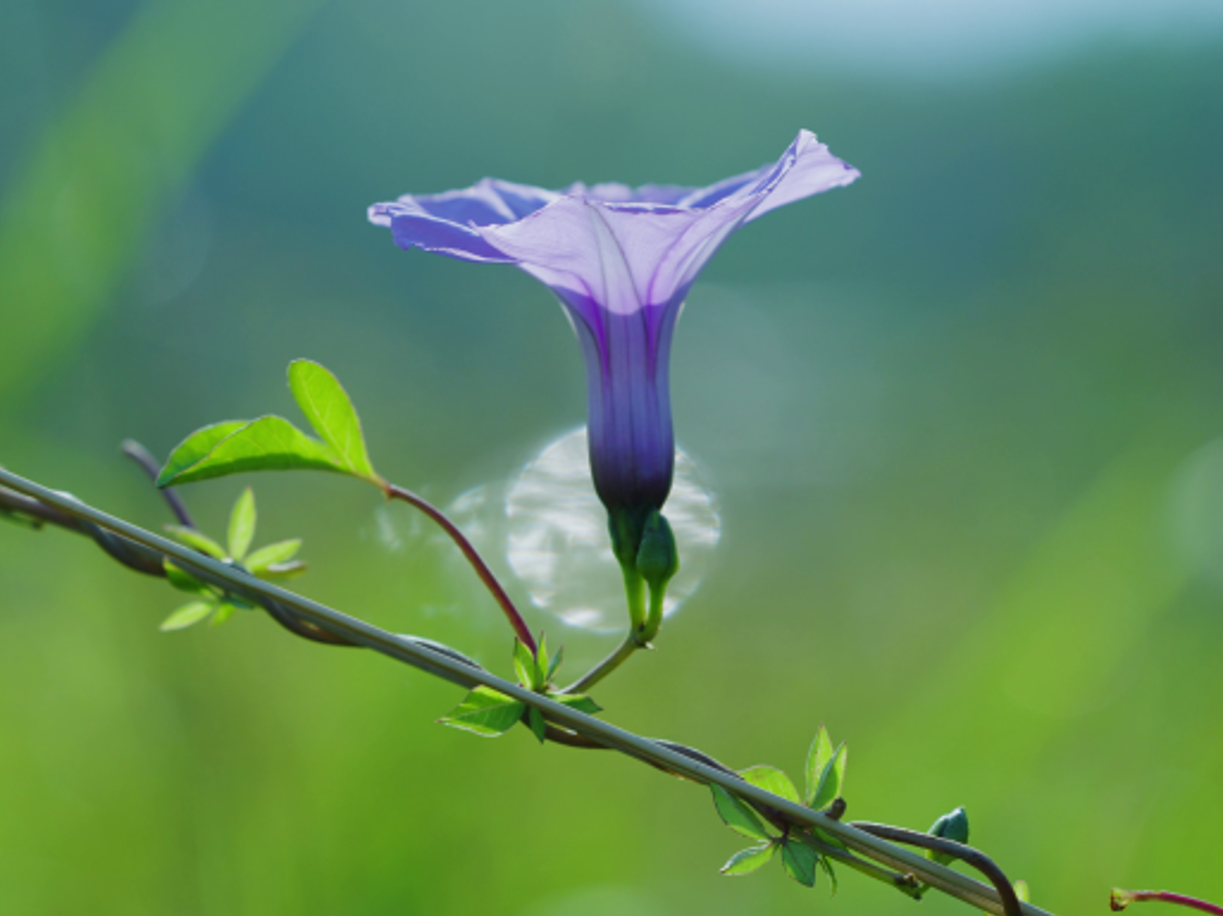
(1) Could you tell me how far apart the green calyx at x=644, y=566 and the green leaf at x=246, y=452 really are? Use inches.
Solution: 1.9
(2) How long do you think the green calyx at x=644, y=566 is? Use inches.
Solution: 0.6
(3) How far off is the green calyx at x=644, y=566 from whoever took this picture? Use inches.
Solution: 5.7
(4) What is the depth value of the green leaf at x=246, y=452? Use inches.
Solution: 5.4
